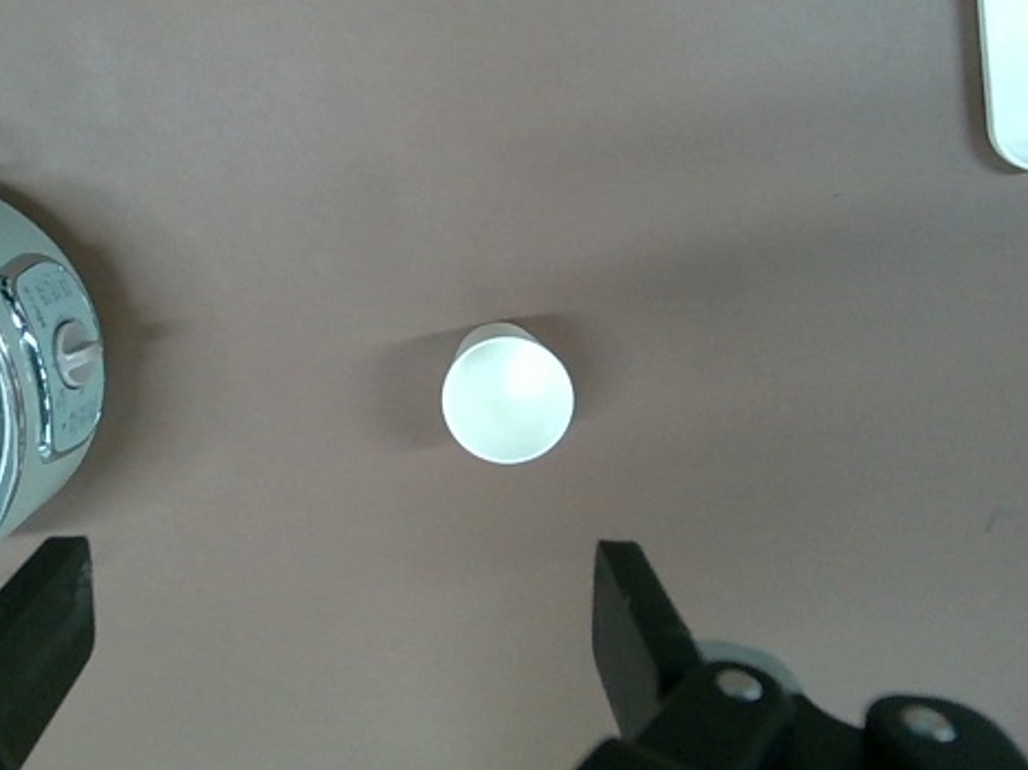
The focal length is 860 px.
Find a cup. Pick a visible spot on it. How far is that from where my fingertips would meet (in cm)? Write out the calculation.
Where the fingertips would meet: pixel (343, 587), depth ≈ 16.4 cm
Cup: pixel (509, 397), depth ≈ 49.9 cm
Ahead = object depth − fingertip depth = 49.9 − 16.4 = 33.5 cm
Right of the fingertips ≈ 7.6 cm
Down from the fingertips ≈ 1.5 cm
Straight-line distance = √(ahead² + right² + down²) = √(33.5² + 7.6² + 1.5²) = 34.4 cm
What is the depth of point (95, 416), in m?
0.55
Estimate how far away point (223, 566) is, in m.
0.62
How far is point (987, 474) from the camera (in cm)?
58.1
